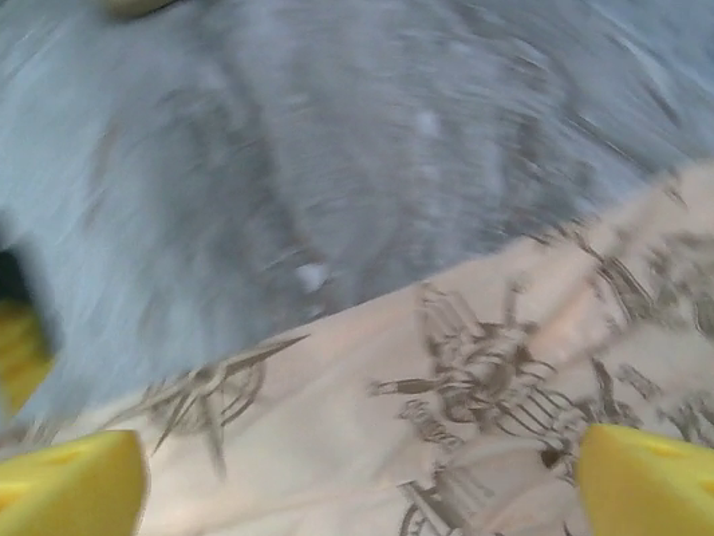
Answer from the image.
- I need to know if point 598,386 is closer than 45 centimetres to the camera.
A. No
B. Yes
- B.
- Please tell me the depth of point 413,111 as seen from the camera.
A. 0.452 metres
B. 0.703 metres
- A.
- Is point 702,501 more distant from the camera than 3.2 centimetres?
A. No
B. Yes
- B.
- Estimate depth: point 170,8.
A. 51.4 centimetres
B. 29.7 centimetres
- A.
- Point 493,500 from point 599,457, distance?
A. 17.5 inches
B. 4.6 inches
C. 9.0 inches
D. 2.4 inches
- C.
